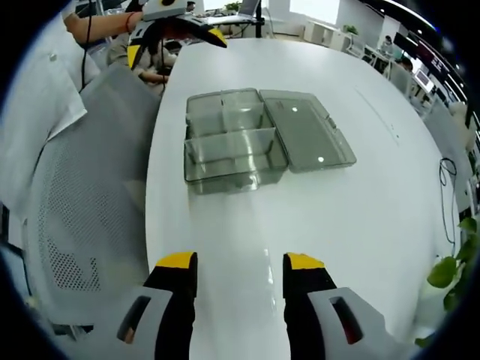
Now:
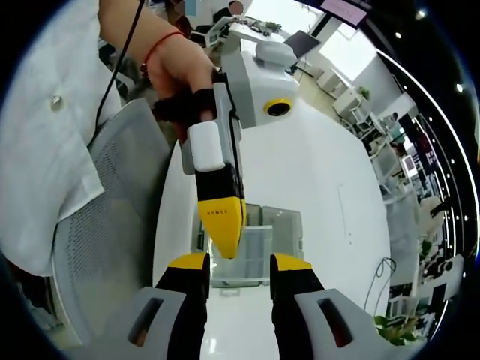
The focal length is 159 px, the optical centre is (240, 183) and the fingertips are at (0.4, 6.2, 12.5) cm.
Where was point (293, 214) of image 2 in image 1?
[305, 96]
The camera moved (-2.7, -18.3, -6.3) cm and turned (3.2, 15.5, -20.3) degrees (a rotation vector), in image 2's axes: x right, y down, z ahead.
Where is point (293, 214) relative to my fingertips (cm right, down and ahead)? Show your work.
Match in image 1: (305, 96)
Lens distortion: too large to triangulate
Estimated depth ~ 35.8 cm
Right of the camera ~ 12.6 cm
Down from the camera ~ 7.3 cm
Offset = (right, down, depth) - fingertips = (12.6, 7.3, 35.8) - (0.4, 6.2, 12.5) = (12.2, 1.1, 23.3) cm
Would closing now pinch that exact spot? no
